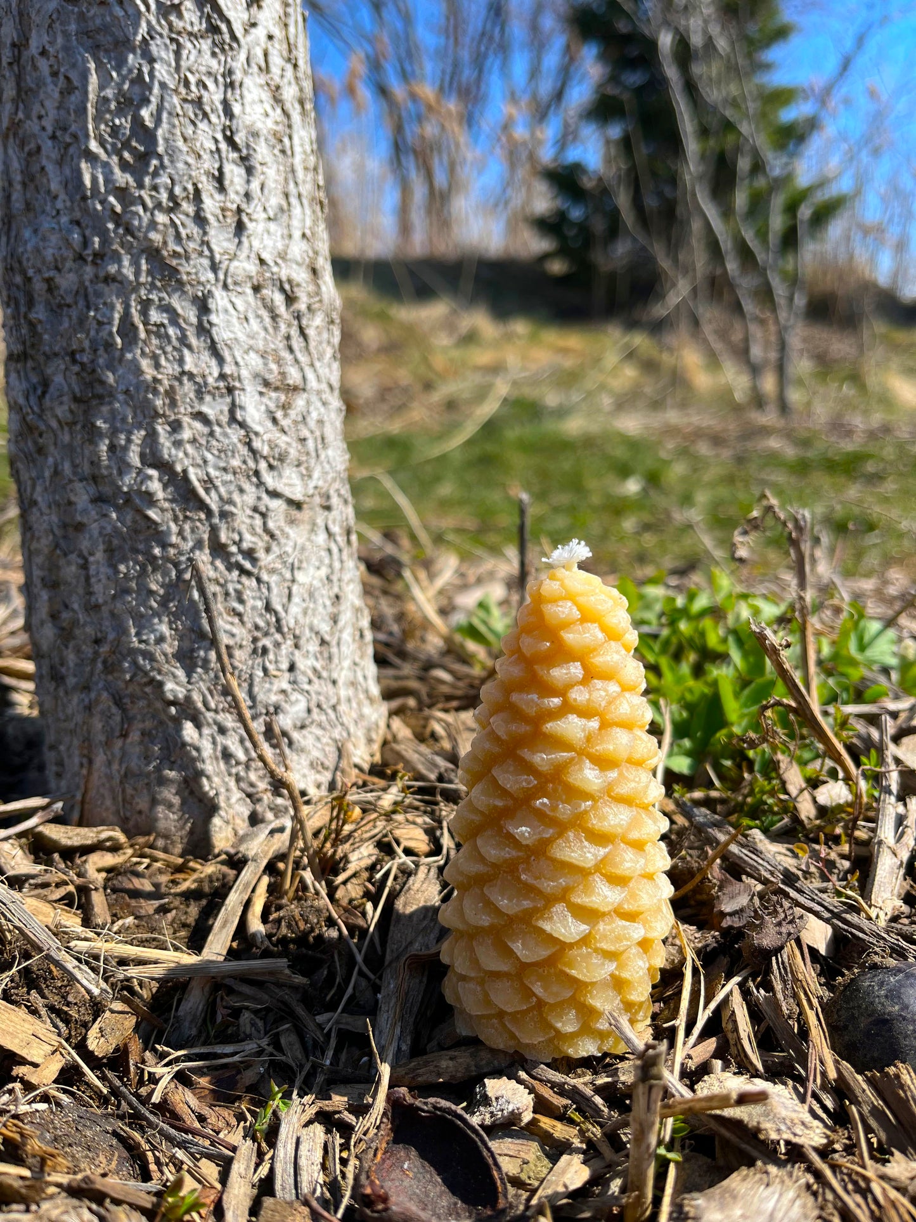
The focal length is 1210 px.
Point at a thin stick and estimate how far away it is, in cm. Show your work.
Pixel: (248, 723)
Edges: (192, 562), (321, 880)
Apparent span = sqrt((321 - 192)^2 + (880 - 562)^2) = 343 px
Physical span ≈ 7.7 cm
Depth = focal length * physical span / apparent span = 1210 * 7.7 / 343 = 27.2 cm
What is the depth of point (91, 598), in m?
0.295
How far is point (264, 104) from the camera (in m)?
0.282
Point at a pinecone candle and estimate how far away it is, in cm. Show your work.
Pixel: (561, 830)
Edges: (546, 1057), (575, 540)
Apparent span = sqrt((575 - 546)^2 + (1057 - 540)^2) = 518 px
Physical span ≈ 10.7 cm
Depth = focal length * physical span / apparent span = 1210 * 10.7 / 518 = 25.0 cm
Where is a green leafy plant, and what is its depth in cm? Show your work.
Pixel: (744, 680)
Edges: (646, 672), (915, 689)
Apparent span = sqrt((915 - 646)^2 + (689 - 672)^2) = 270 px
Physical span ≈ 7.8 cm
Depth = focal length * physical span / apparent span = 1210 * 7.8 / 270 = 35.0 cm
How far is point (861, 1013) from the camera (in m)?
0.253
